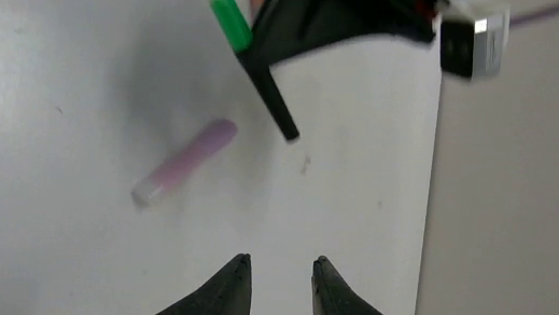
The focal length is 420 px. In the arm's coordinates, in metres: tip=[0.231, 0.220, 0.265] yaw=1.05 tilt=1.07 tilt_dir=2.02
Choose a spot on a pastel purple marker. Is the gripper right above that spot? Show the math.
Pastel purple marker: pixel (219, 133)
Where the gripper would land: (56, 220)
Gap right in the picture ≈ 0.143 m
Gap up in the picture ≈ 0.079 m
Picture right, in the arm's axes = (cos(yaw), sin(yaw)) = (cos(1.05), sin(1.05)) = (0.498, 0.867)
Picture up, in the arm's axes = (-sin(yaw), cos(yaw)) = (-0.867, 0.498)
Move = gap right × picture right + gap up × picture up = 0.143 × (0.498, 0.867) + 0.079 × (-0.867, 0.498) = (0.003, 0.163) m
Target = tip + move = (0.231, 0.220) + (0.003, 0.163) = (0.234, 0.383) m
Distance to move = √(0.003² + 0.163²) = 0.163 m
Lined up (within 0.02 m)? 0.163 ≥ 0.02, so no
